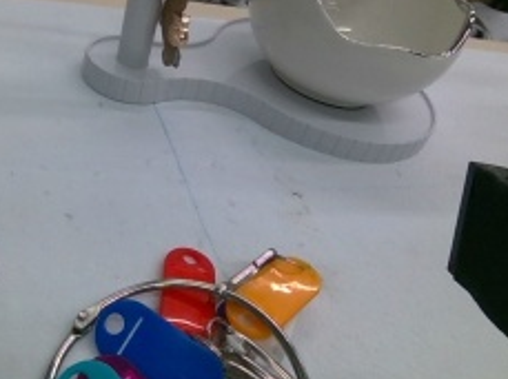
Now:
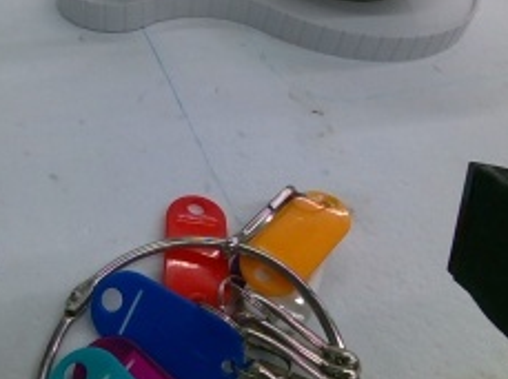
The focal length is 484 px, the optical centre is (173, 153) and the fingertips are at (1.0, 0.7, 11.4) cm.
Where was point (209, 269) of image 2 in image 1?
[198, 310]
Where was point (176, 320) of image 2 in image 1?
[169, 346]
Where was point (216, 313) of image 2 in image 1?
[205, 342]
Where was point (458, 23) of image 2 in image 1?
[417, 138]
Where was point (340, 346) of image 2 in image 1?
out of view
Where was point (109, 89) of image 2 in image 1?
[122, 150]
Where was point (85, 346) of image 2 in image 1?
[88, 360]
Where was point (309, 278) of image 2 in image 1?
[284, 326]
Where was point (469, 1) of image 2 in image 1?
[428, 121]
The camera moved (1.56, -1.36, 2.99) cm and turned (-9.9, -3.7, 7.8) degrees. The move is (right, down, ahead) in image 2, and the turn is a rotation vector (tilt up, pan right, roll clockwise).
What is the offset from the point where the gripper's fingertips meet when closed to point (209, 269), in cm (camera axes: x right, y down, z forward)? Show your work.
Same point in image 1: (198, 310)
Lens distortion: small
Corrected for the turn = (198, 310) rotated by (9.9, 3.7, -7.8) degrees = (243, 216)
Parallax in y = 216 − 269 = -53 px
Pixels from centre = 216 − 153 = 63 px
Depth = (focal length × move down − pixels from centre × move ahead) ÷ parallax = (484 × (-1.36) − 63 × 2.99) ÷ (-53) = (-658.24 − 188.37) ÷ (-53) = -846.61 ÷ (-53) = 16.0 cm
Right of the camera = (x − centre x) × depth ÷ focal length = (209 − 173) × 16.0 ÷ 484 = 1.2 cm
Down from the camera = (y − centre y) × depth ÷ focal length = (269 − 153) × 16.0 ÷ 484 = 3.8 cm
Offset = (right, down, depth) − fingertips = (1.2, 3.8, 16.0) − (1.0, 0.7, 11.4) = (0.2, 3.1, 4.6) cm
Would the fingertips close on that exact spot? no
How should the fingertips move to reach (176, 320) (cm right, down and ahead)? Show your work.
Same point in image 1: (169, 346)
Lens distortion: small
Corrected for the turn = (169, 346) rotated by (9.9, 3.7, -7.8) degrees = (219, 252)
Parallax in y = 252 − 320 = -68 px
Pixels from centre = 252 − 153 = 99 px
Depth = (focal length × move down − pixels from centre × move ahead) ÷ parallax = (484 × (-1.36) − 99 × 2.99) ÷ (-68) = (-658.24 − 296.01) ÷ (-68) = -954.25 ÷ (-68) = 14.0 cm
Right of the camera = (x − centre x) × depth ÷ focal length = (176 − 173) × 14.0 ÷ 484 = 0.1 cm
Down from the camera = (y − centre y) × depth ÷ focal length = (320 − 153) × 14.0 ÷ 484 = 4.8 cm
Offset = (right, down, depth) − fingertips = (0.1, 4.8, 14.0) − (1.0, 0.7, 11.4) = (-0.9, 4.1, 2.6) cm
Would the fingertips close on that exact spot? no
